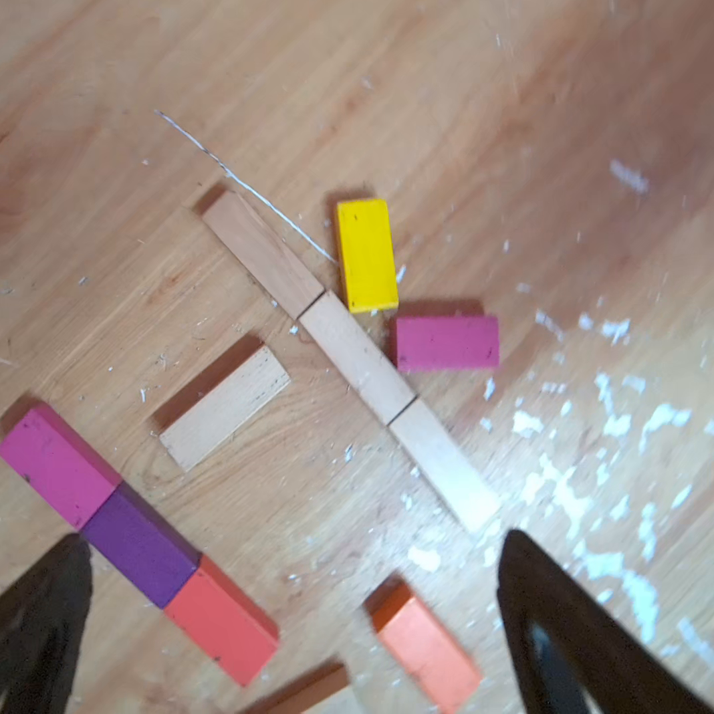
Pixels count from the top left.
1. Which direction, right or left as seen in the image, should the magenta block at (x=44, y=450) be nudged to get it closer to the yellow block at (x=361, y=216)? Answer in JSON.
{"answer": "right"}
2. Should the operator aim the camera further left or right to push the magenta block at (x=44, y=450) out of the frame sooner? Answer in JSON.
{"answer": "right"}
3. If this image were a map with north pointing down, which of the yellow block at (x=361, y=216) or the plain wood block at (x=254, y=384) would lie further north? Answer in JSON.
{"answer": "the plain wood block"}
